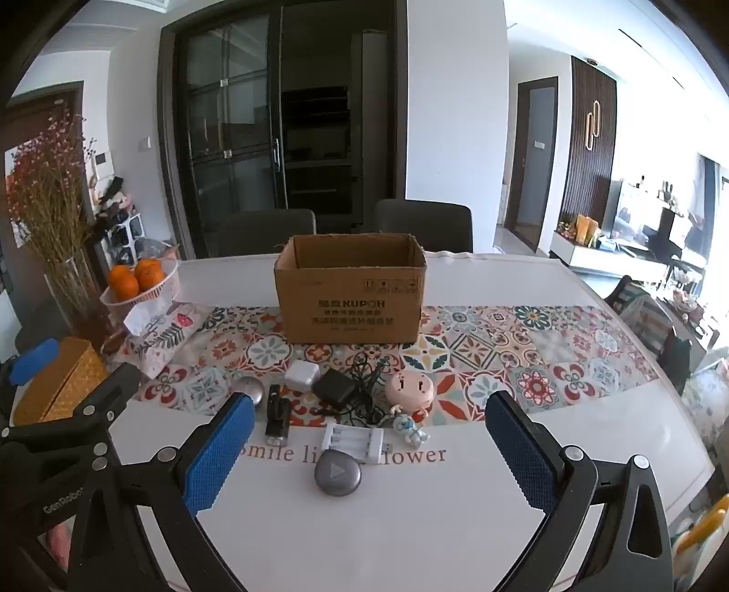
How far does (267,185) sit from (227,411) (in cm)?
178.0

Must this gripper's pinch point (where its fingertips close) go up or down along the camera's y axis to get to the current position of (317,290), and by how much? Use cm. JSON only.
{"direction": "up", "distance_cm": 7.2}

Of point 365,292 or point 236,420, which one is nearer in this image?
point 236,420

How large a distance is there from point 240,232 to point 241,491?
0.82 m

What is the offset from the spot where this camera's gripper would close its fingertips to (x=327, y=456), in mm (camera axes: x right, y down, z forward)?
(-48, 127, 160)

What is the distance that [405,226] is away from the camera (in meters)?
0.96

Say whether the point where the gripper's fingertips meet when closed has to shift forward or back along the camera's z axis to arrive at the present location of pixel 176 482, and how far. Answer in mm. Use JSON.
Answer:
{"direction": "back", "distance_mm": 75}

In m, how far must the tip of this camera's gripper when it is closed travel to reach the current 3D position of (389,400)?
0.25

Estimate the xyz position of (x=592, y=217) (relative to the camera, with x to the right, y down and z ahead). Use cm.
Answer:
(237.9, -101.8, 215.2)

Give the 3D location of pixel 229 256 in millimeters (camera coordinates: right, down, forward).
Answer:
(-481, -199, 874)

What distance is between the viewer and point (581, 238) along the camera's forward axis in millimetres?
2019

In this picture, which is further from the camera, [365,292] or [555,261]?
[555,261]

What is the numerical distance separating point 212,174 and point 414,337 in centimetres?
176.9

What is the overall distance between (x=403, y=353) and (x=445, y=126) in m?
1.40

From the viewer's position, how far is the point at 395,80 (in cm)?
115.9

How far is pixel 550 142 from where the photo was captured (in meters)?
2.61

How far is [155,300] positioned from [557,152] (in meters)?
3.25

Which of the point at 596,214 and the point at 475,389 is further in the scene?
the point at 596,214

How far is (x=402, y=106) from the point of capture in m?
1.19

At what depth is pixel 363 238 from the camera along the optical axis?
1.671 feet

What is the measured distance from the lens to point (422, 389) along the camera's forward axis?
0.36 meters

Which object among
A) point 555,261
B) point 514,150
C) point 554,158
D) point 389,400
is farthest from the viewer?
point 514,150

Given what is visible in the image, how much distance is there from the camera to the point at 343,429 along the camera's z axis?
0.34m

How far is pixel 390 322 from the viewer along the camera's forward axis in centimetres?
45.8

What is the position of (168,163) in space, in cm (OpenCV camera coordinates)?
(-130.0, -97.8, 128.3)

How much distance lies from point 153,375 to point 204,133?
1709 mm

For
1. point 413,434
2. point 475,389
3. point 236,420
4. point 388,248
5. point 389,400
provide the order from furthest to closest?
1. point 388,248
2. point 475,389
3. point 389,400
4. point 413,434
5. point 236,420
